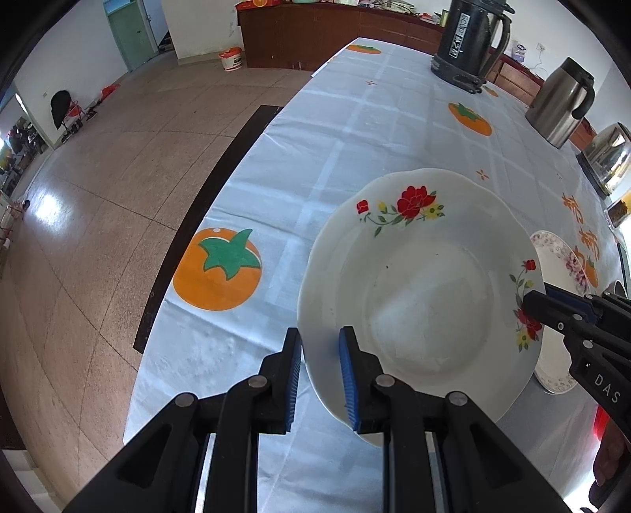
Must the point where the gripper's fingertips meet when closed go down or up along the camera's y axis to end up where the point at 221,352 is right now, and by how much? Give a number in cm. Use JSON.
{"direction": "down", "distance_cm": 3.0}

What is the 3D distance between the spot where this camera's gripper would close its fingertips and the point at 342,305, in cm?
2.1

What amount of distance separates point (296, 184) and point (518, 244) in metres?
0.207

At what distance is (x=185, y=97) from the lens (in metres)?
1.725

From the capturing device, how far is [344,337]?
11.0cm

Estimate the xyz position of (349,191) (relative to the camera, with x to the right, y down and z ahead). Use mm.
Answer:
(31, -79, 229)

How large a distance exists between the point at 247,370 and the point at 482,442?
6.55 inches

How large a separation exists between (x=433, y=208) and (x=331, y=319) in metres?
0.098

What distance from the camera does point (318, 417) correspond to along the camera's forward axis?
16.0cm

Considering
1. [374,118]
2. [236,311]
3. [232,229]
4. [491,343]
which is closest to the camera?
[491,343]

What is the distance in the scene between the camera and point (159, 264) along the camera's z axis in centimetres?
110.8

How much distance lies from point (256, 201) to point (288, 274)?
8.4 cm

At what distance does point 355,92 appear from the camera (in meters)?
0.302

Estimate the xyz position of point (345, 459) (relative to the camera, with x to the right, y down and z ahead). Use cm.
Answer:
(2.1, 14.6, 14.7)

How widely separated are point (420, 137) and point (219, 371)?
13.70 inches

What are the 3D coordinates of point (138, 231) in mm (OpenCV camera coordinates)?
(-1116, -253, 1186)

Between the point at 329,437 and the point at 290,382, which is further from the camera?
the point at 329,437

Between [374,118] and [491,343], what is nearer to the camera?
[491,343]

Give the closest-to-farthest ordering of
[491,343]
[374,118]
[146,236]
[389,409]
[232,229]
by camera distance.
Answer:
[389,409]
[491,343]
[232,229]
[374,118]
[146,236]

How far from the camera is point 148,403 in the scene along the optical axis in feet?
0.514

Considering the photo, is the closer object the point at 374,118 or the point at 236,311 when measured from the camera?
the point at 236,311

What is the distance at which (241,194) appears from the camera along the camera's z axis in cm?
22.9

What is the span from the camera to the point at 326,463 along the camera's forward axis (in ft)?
0.479

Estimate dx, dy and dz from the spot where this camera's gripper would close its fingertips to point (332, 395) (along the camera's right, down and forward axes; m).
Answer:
(0.008, 0.028, -0.019)

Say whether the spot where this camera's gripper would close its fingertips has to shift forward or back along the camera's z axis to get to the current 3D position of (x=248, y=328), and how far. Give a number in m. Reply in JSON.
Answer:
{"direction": "forward", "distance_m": 0.054}

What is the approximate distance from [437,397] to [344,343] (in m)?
0.048

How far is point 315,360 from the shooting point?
0.378 ft
